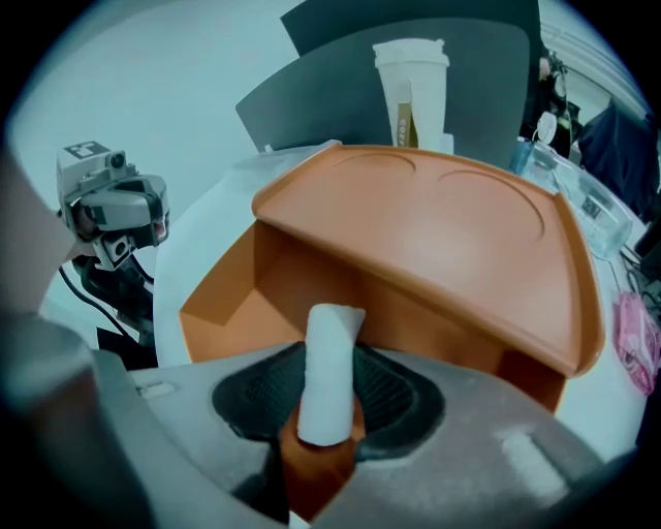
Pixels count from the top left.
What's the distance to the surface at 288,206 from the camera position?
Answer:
around 0.123 m
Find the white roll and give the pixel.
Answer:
334,336
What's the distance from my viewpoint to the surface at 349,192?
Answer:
around 0.113 m
